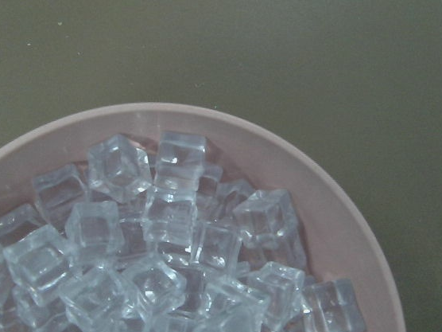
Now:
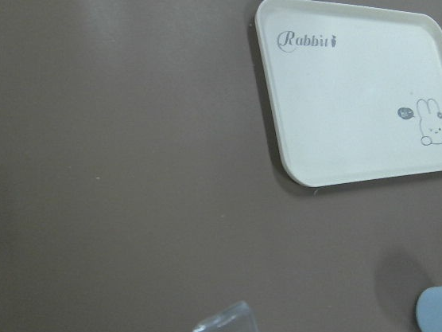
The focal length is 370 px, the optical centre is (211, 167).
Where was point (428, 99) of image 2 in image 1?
out of view
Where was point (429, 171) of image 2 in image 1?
out of view
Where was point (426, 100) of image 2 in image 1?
out of view
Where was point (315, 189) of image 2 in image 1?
out of view
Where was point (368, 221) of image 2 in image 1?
out of view
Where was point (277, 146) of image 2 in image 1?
out of view
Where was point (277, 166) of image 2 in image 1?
out of view
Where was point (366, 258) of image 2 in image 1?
out of view
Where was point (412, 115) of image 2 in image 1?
out of view
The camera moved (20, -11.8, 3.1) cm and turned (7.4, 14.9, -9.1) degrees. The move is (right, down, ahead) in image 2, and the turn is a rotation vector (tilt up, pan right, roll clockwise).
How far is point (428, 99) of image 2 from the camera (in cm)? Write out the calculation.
Match in image 1: out of view, so can't triangulate
Depth ≈ 49.4 cm
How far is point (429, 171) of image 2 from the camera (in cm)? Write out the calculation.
Match in image 1: out of view, so can't triangulate
Depth ≈ 45.1 cm
